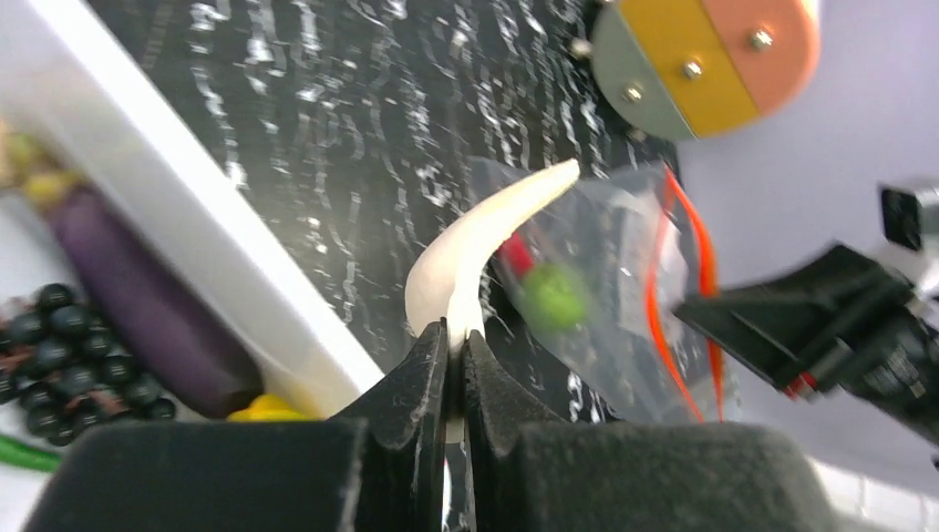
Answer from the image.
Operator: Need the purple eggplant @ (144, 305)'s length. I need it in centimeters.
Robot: 15.0 cm.
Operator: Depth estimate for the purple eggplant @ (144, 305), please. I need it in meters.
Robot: 0.278 m.
